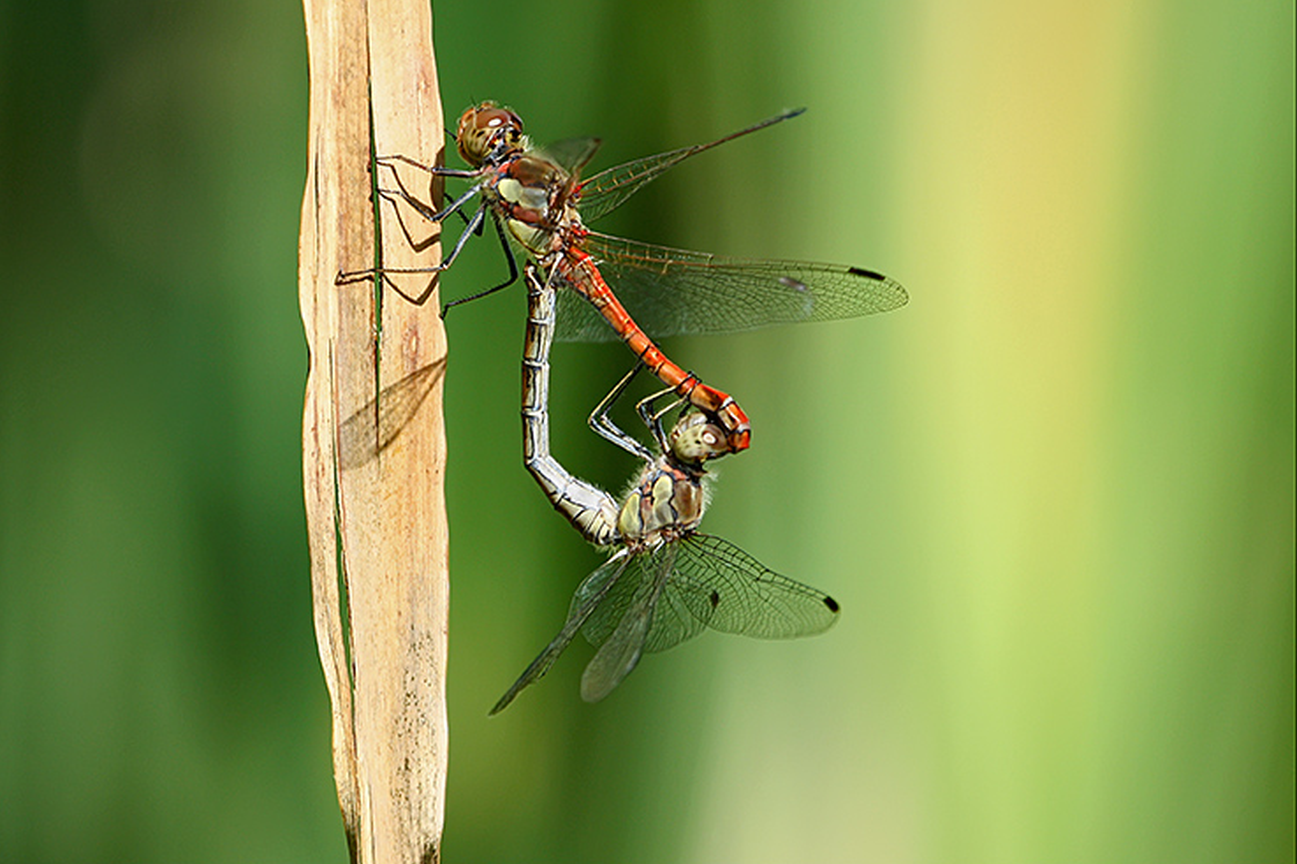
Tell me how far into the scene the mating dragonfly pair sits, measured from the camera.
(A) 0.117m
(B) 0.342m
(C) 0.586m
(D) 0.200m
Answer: A
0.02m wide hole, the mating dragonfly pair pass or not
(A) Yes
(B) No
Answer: B
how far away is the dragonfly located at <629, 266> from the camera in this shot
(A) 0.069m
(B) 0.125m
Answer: B
